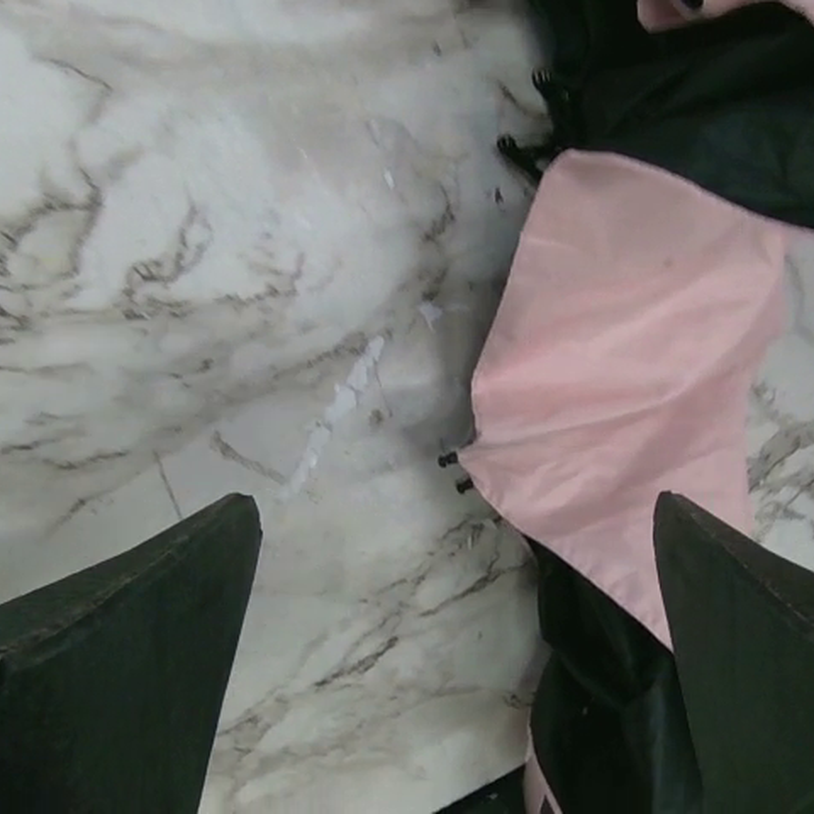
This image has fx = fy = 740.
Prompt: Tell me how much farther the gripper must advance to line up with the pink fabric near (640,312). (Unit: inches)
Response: Counting only the direction the gripper points, the pink fabric near (640,312) is ahead of the jaw tips by 4 in.

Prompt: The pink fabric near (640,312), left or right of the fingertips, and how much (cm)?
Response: Laterally, the pink fabric near (640,312) lies away from the gripper tips by 6 cm to the right.

